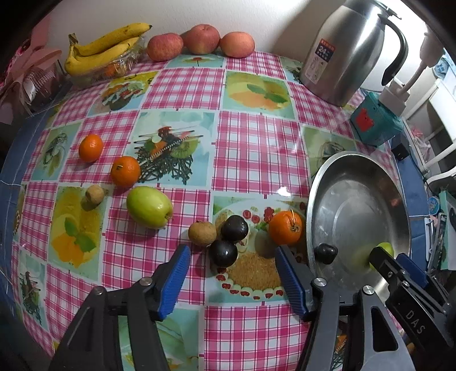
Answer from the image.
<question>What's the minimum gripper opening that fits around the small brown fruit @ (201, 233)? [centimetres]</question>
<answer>Roughly 2.7 cm</answer>
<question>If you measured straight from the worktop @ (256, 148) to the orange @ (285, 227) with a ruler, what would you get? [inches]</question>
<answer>Roughly 4.3 in</answer>
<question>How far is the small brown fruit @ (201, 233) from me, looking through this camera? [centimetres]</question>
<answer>Roughly 15.7 cm</answer>
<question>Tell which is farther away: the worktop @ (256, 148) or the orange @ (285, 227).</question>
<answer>The worktop</answer>
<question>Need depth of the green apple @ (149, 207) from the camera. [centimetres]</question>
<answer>Roughly 14.7 cm</answer>
